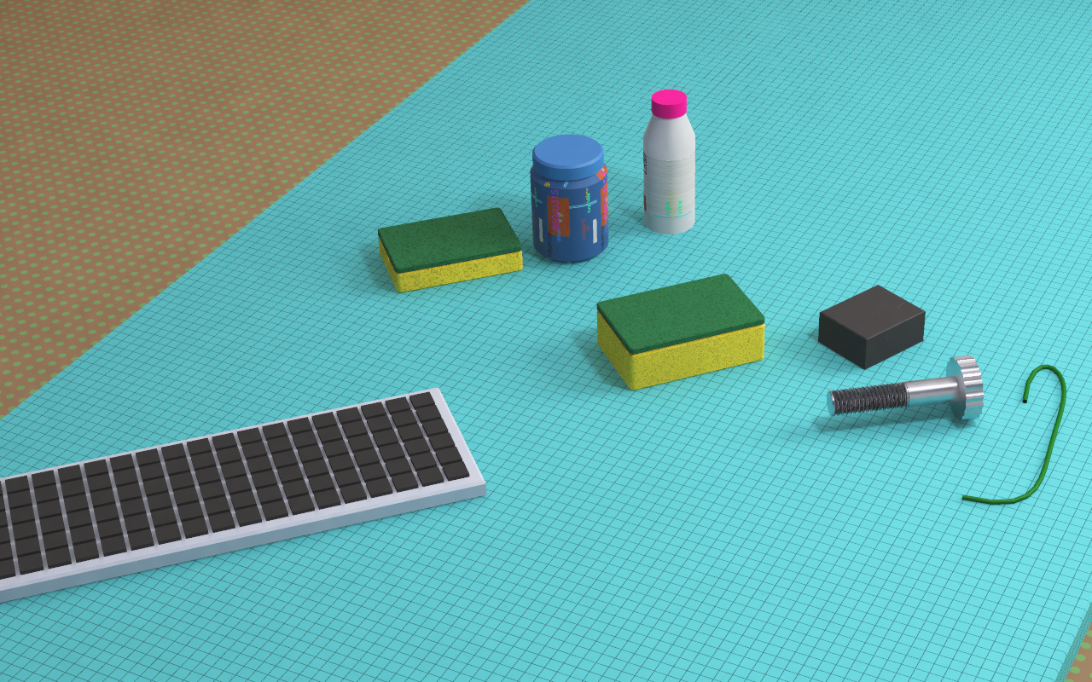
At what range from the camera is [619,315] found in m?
1.596

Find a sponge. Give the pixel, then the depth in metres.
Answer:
[450,250], 1.719 metres

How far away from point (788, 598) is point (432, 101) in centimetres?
81.2

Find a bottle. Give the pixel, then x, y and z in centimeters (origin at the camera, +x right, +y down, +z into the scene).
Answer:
[669, 165], at (10.5, -15.0, 174.2)

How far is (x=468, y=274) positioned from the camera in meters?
1.720

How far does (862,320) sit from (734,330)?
0.338ft

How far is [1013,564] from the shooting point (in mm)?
1390

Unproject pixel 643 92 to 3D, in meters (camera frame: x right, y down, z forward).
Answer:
(0.096, -0.245, 2.012)

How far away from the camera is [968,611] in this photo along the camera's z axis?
135.1 centimetres

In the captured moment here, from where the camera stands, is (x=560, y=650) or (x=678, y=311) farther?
(x=678, y=311)

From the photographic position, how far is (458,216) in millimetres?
1767

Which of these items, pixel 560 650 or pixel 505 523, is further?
pixel 505 523

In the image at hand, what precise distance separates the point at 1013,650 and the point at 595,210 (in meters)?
0.568

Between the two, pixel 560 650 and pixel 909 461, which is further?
pixel 909 461

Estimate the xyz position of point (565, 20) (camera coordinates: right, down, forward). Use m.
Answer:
(0.020, -0.341, 2.163)

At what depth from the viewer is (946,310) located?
1660mm

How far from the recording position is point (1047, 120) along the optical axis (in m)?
1.932

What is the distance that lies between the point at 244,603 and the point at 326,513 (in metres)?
0.094

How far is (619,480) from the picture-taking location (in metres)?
1.485
